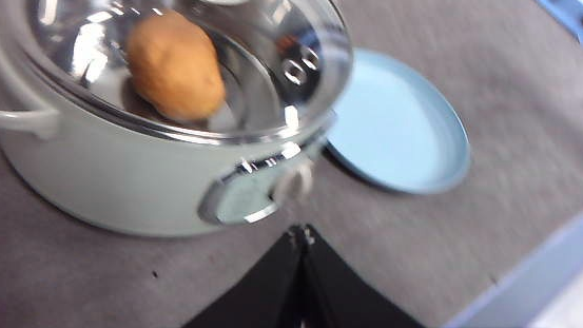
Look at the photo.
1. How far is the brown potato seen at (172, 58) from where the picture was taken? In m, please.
About 0.339 m
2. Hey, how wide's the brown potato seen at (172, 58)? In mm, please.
About 63 mm
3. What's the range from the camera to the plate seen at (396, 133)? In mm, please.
About 541 mm
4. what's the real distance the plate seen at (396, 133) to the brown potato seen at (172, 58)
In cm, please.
About 28.8 cm
